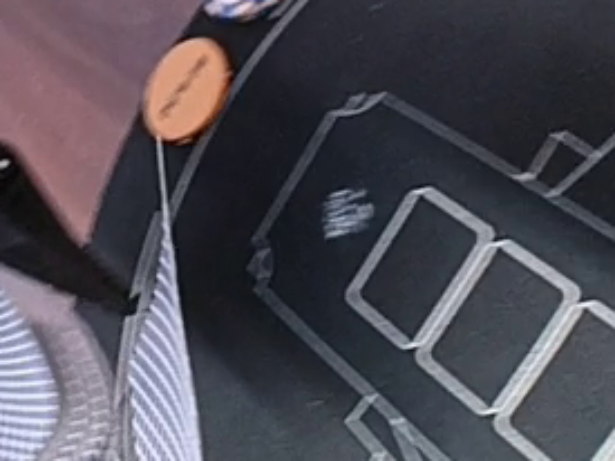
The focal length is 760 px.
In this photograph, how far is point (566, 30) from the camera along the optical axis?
0.769 ft

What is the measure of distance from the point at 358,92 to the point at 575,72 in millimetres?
85

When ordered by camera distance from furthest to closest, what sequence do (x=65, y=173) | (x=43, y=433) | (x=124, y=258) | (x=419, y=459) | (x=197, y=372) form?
(x=65, y=173) > (x=124, y=258) > (x=197, y=372) > (x=419, y=459) > (x=43, y=433)

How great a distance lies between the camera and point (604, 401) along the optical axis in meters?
0.206

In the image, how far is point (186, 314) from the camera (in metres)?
0.312

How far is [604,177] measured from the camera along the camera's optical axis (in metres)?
0.219

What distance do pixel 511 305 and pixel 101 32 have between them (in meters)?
0.281

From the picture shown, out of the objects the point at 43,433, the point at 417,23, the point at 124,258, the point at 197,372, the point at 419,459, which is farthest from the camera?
the point at 124,258

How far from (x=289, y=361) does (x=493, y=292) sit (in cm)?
8.1

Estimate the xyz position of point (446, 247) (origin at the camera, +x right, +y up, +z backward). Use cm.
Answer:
(4.5, -0.6, -24.8)

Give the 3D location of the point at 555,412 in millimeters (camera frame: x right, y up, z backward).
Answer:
(74, -55, -214)

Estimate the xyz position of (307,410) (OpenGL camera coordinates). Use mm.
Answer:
(1, -64, -267)

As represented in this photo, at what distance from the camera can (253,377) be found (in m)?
0.285

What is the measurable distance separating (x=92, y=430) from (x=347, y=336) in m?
0.102

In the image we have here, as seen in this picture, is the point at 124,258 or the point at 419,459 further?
the point at 124,258

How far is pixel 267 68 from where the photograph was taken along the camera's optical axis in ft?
1.027

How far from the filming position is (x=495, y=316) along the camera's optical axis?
233mm

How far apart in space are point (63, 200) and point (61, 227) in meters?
0.158

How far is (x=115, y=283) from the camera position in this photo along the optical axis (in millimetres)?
224

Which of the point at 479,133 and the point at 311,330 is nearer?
the point at 479,133

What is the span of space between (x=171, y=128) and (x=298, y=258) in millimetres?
97

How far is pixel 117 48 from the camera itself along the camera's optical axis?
38.9 centimetres

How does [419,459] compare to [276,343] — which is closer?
[419,459]
